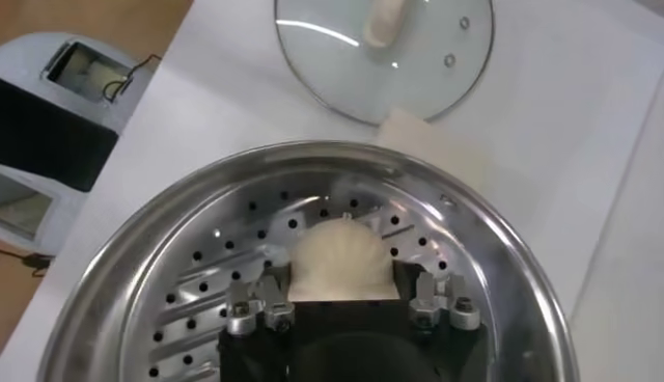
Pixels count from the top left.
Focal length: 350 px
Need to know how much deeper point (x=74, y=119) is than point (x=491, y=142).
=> Looks like 14.4 in.
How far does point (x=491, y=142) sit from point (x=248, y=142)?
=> Close to 11.7 in.
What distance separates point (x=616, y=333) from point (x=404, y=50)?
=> Best guess: 17.5 in.
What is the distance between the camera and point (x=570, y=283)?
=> Close to 16.8 in.
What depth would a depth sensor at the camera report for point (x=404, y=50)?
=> Depth: 16.6 in.
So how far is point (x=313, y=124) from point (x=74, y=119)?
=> Estimated: 27.8 in.
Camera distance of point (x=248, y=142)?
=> Maybe 15.6 in.
